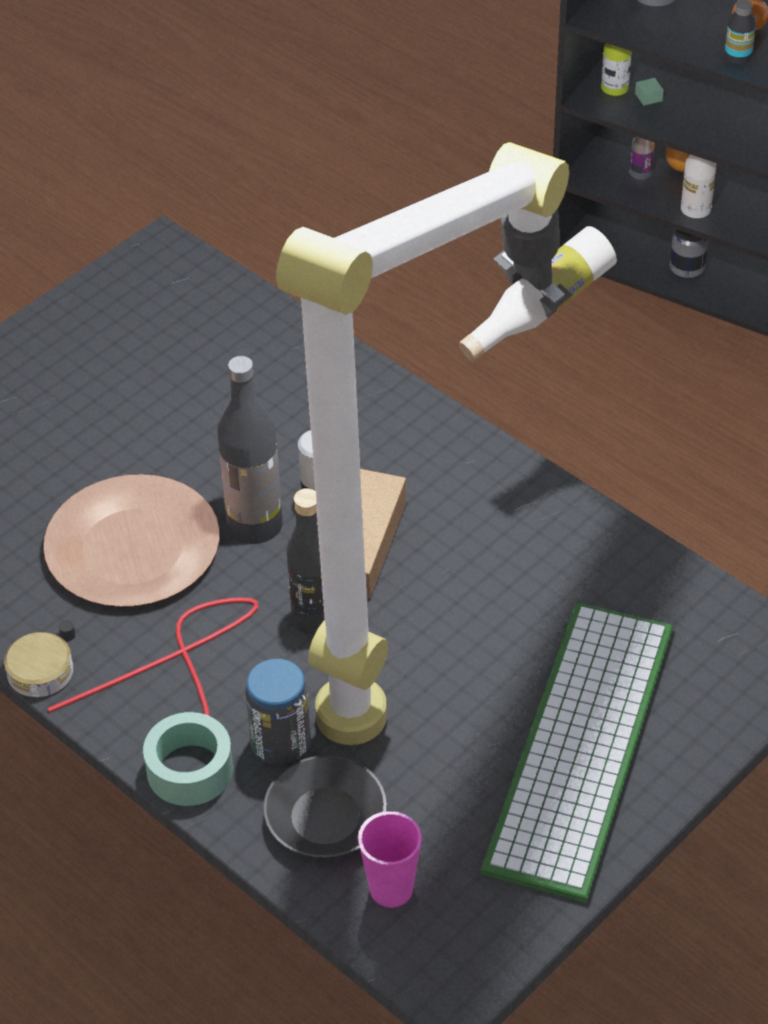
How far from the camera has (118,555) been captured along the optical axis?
9.790 ft

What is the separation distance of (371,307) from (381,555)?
4.876ft

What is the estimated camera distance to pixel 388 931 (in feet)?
8.493

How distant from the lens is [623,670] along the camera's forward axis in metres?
2.820

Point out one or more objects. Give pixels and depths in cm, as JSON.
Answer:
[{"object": "plate", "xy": [131, 540], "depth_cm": 300.2}, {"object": "jar", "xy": [278, 712], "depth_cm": 266.8}]

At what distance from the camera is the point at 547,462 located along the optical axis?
309.1 cm

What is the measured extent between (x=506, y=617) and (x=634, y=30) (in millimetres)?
1527

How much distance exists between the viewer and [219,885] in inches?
136.57

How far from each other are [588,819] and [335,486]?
0.553 m

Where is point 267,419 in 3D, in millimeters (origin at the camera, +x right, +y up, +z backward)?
(-151, 120, -2868)

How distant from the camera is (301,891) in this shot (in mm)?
2628

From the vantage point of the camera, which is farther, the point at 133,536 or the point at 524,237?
the point at 133,536

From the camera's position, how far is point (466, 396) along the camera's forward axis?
4188 mm

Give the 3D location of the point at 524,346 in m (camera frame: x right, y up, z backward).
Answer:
(0.272, 0.320, -4.277)

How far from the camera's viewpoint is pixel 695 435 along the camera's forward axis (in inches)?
161.74

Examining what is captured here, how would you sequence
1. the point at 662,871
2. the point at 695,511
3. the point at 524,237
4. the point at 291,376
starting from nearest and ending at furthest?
1. the point at 524,237
2. the point at 291,376
3. the point at 662,871
4. the point at 695,511

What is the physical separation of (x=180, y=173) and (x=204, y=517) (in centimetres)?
179.8

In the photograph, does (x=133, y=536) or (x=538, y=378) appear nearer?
(x=133, y=536)
